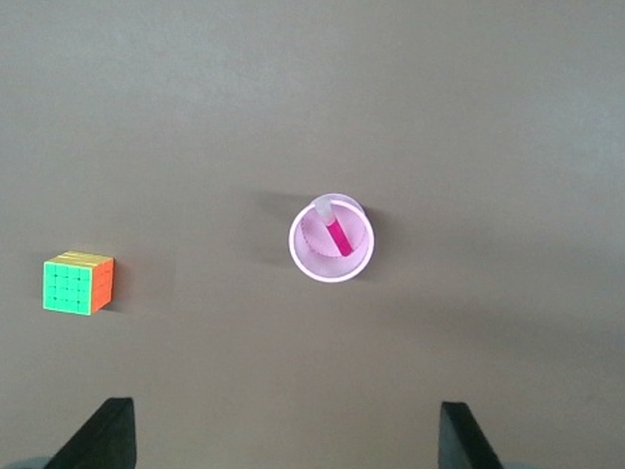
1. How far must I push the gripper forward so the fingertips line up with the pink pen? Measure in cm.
40
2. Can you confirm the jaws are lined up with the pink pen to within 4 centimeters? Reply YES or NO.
NO
